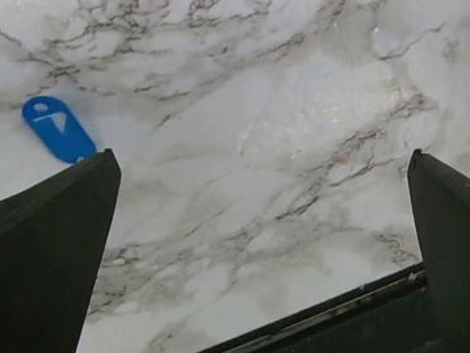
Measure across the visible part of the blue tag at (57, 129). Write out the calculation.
Physical span: about 2.0 cm
Edges: (44, 141), (74, 116)
Apparent span = sqrt((74 - 44)^2 + (141 - 116)^2) = 39 px
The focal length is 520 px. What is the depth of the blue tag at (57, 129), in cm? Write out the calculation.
Distance = focal length * physical span / apparent span = 520 * 2.0 / 39 = 26.7 cm
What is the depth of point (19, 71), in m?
0.26
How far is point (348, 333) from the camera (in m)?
0.35
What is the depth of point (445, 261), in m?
0.12
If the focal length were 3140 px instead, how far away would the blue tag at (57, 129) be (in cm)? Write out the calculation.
Distance = focal length * physical span / apparent span = 3140 * 2.0 / 39 = 161.0 cm
